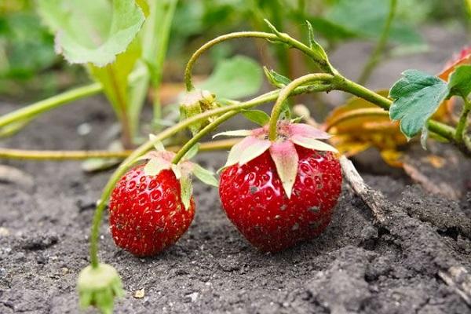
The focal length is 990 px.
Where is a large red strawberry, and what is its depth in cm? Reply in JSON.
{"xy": [280, 186], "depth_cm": 26.6}
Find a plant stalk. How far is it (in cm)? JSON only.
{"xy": [161, 137], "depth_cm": 23.9}
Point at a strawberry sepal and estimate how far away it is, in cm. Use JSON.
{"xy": [279, 147], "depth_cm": 26.6}
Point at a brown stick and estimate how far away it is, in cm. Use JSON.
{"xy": [363, 190], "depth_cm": 29.0}
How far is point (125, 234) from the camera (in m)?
0.28
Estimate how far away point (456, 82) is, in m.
0.26
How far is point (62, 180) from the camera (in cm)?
40.7
